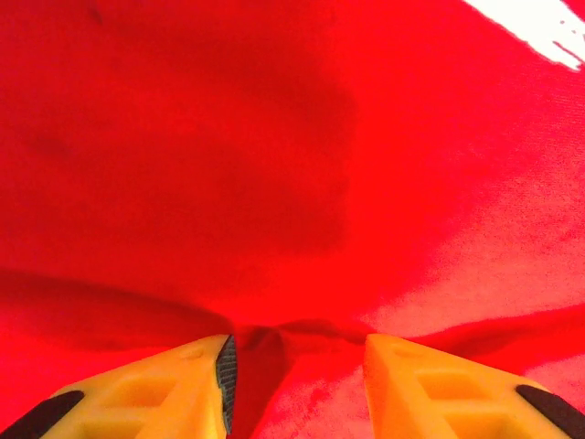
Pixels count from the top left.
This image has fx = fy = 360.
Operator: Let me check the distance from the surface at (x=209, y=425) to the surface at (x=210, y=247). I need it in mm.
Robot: 37mm
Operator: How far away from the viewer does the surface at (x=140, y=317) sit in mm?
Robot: 85mm
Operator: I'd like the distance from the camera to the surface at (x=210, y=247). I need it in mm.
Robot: 83mm
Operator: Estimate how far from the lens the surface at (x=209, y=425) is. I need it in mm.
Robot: 72mm
